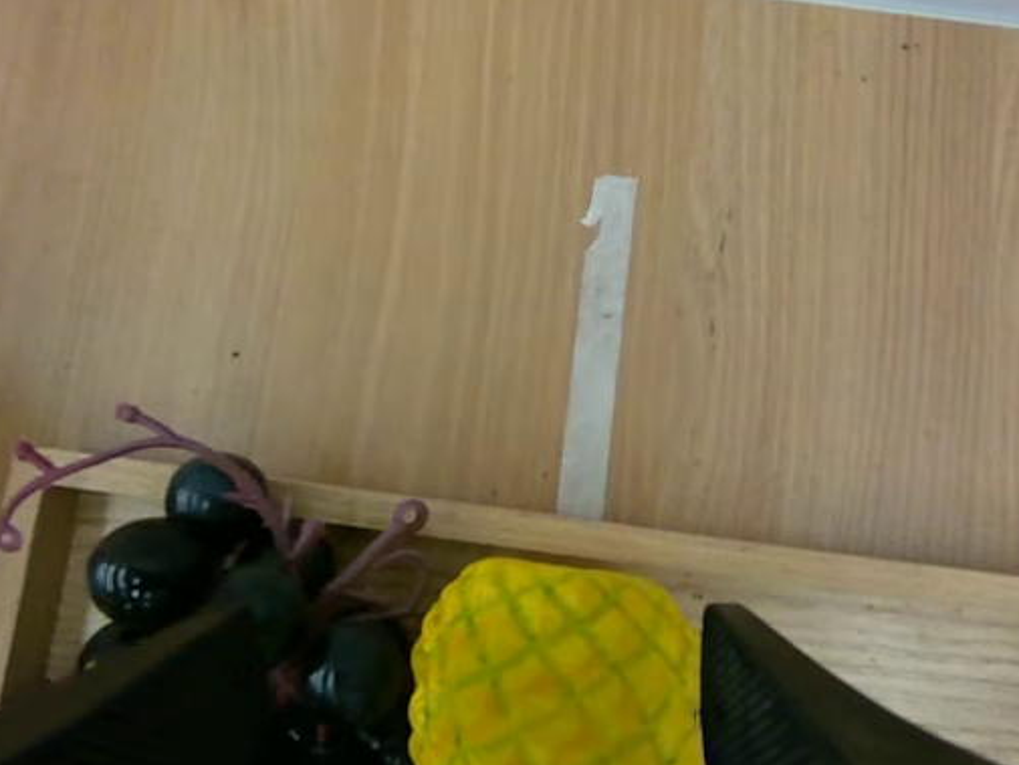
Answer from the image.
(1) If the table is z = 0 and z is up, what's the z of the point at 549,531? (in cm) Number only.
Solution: 2.4
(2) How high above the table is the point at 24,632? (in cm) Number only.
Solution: 2.1
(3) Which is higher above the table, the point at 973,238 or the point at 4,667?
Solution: point at 4,667
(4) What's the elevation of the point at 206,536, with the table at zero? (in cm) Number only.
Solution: 4.6
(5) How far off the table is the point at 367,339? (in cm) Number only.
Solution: 0.0
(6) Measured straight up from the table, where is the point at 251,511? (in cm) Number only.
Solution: 4.0
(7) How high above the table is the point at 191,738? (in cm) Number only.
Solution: 10.5
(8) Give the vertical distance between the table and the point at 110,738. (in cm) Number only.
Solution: 12.2
